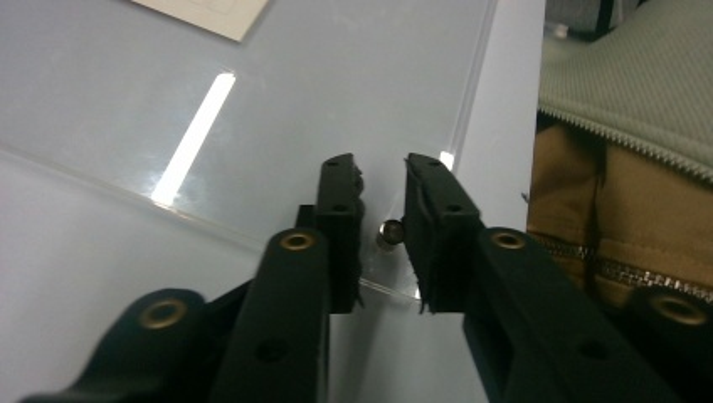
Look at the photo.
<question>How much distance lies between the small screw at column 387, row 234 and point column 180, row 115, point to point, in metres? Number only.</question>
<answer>0.081</answer>
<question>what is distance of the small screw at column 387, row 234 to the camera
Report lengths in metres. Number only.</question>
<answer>0.107</answer>
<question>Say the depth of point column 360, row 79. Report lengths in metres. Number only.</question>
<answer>0.143</answer>
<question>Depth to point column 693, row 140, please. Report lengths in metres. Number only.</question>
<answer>0.146</answer>
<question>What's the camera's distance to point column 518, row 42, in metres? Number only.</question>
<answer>0.169</answer>
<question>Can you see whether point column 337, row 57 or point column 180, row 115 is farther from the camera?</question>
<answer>point column 337, row 57</answer>
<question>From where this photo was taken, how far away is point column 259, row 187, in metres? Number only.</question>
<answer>0.118</answer>
